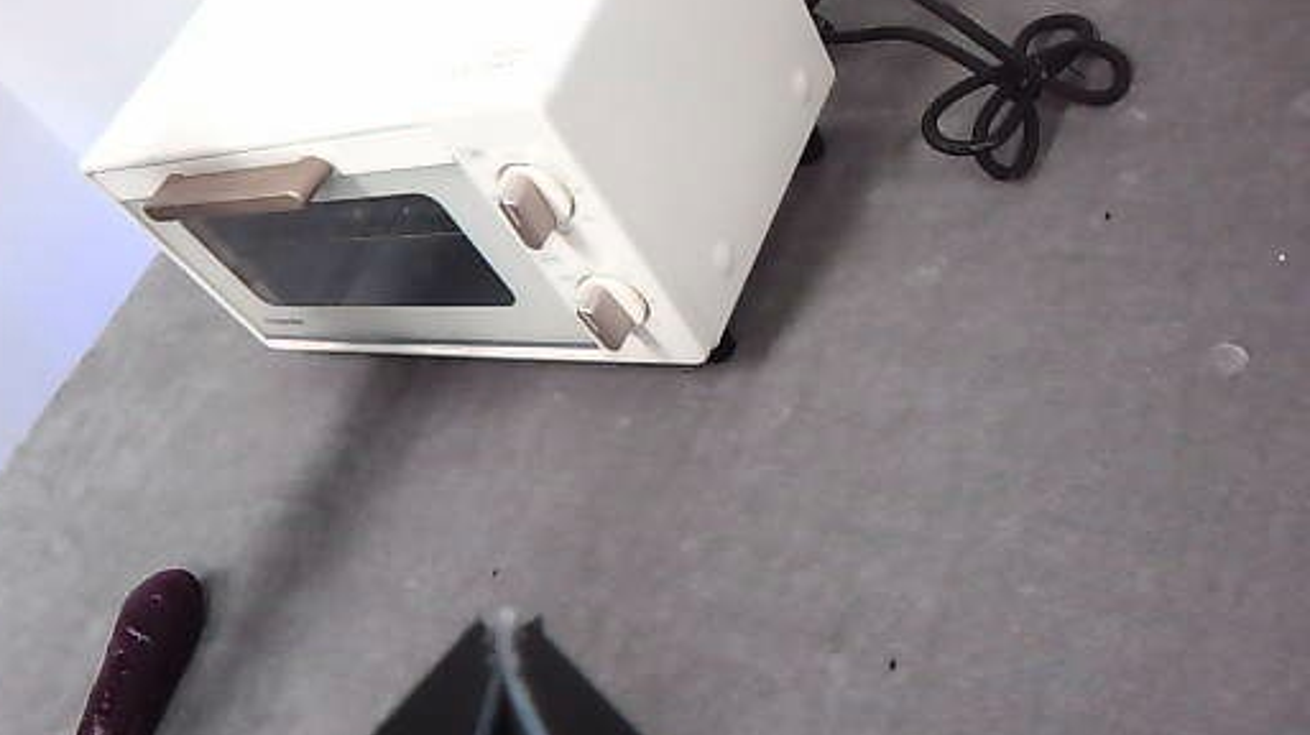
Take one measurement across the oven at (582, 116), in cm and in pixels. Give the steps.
Physical size ≈ 40.9 cm
Opposite edges: (171, 259), (815, 36)
Apparent size = sqrt((815 - 171)^2 + (259 - 36)^2) = 682 px
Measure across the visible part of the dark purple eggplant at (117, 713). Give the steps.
Physical size ≈ 4.1 cm
Opposite edges: (88, 700), (155, 731)
Apparent size = sqrt((155 - 88)^2 + (731 - 700)^2) = 74 px
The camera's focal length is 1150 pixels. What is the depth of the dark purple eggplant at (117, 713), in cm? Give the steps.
Distance = focal length * physical size / apparent size = 1150 * 4.1 / 74 = 63.7 cm
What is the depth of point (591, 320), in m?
0.53
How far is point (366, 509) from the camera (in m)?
0.69
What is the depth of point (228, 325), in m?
0.90
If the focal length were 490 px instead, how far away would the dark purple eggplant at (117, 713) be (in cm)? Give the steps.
Distance = focal length * physical size / apparent size = 490 * 4.1 / 74 = 27.1 cm
